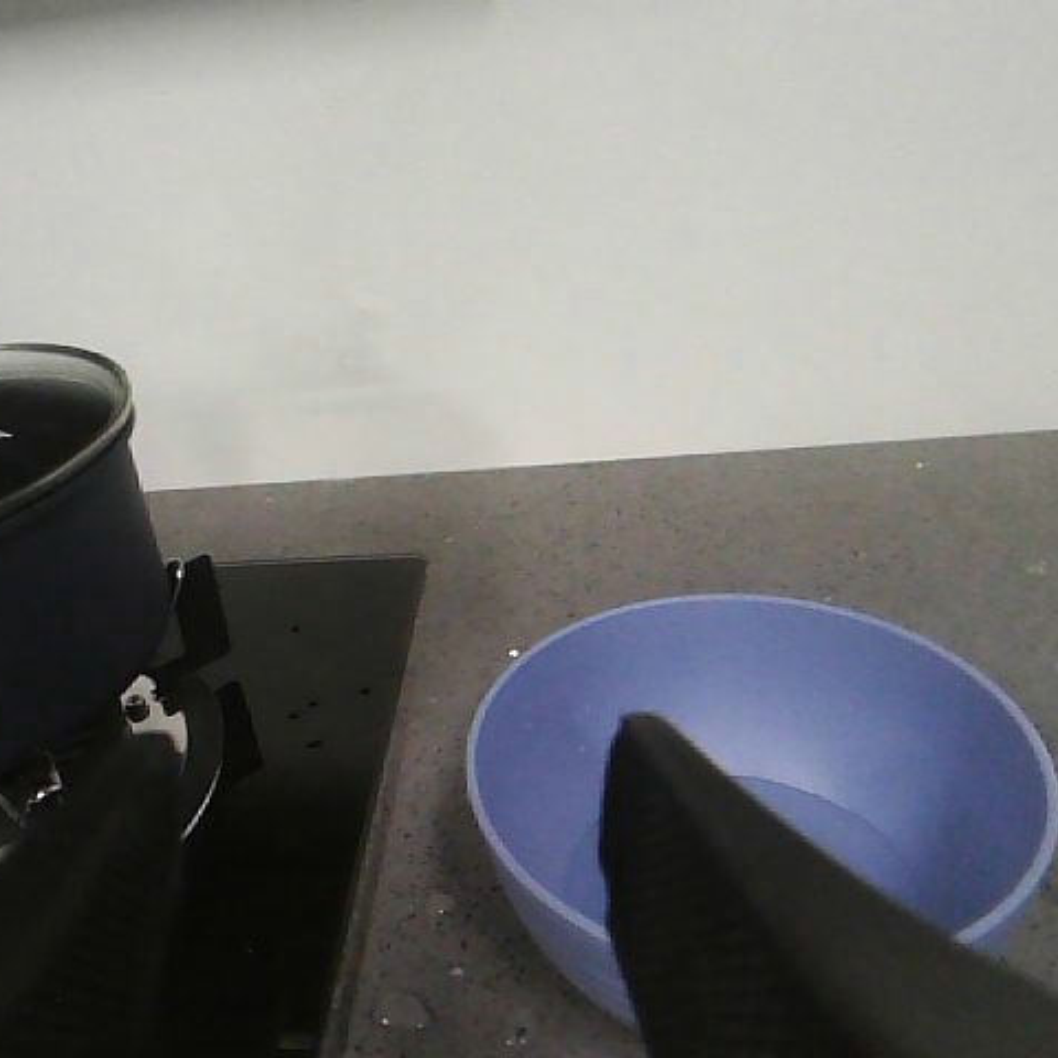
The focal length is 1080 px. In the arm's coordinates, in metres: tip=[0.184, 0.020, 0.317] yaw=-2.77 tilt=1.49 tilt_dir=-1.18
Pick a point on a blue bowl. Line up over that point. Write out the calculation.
Blue bowl: at (867, 732)
Where the gripper would land: below the image
Error right in the image ~ 0.123 m
Error up in the image ~ 0.181 m
Image right, in the arm's axes = (cos(yaw), sin(yaw)) = (cos(-2.77), sin(-2.77)) = (-0.932, -0.363)
Image up, in the arm's axes = (-sin(yaw), cos(yaw)) = (0.363, -0.932)
Move = error right * image right + error up * image up = 0.123 * (-0.932, -0.363) + 0.181 * (0.363, -0.932) = (-0.049, -0.213) m
New position = tip + move = (0.184, 0.020) + (-0.049, -0.213) = (0.135, -0.193) m
Distance to move = sqrt((-0.049)**2 + (-0.213)**2) = 0.219 m
Lined up to begin with (within 0.02 m)? 0.219 >= 0.02, so no
